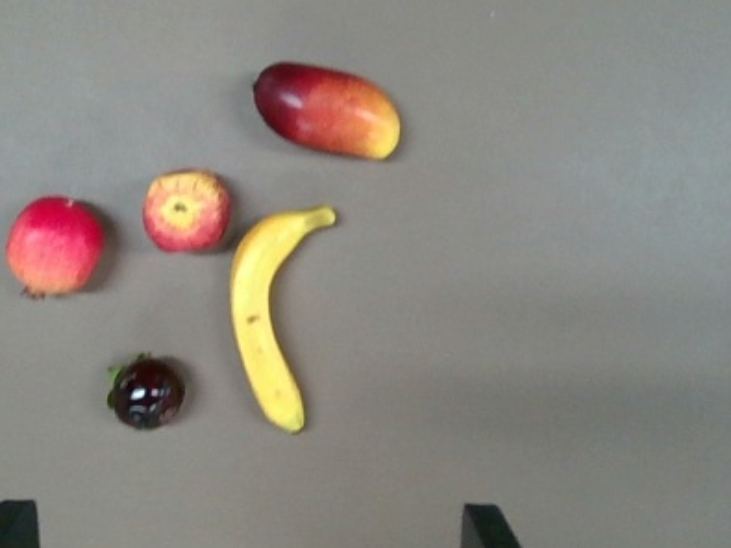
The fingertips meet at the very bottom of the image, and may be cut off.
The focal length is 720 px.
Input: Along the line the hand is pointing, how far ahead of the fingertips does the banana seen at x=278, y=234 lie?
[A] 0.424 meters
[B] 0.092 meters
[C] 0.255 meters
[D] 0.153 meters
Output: A
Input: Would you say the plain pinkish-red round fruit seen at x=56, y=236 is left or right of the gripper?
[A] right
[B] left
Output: B
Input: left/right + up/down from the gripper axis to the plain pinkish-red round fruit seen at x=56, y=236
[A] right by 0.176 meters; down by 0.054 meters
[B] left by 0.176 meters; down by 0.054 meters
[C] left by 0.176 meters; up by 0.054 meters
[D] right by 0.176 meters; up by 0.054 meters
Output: C
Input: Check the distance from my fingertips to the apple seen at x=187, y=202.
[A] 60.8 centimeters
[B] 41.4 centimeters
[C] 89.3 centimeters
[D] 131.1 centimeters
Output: B
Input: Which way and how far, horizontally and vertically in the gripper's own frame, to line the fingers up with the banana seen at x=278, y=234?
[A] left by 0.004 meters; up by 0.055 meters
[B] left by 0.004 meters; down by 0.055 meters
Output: A
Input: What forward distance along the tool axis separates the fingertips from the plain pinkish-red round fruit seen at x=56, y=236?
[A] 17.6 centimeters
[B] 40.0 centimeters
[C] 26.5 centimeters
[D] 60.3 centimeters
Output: B
